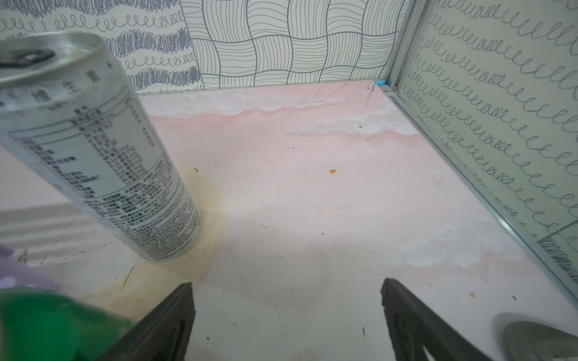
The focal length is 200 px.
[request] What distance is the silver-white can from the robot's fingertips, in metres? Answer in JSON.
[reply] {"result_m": 0.11}
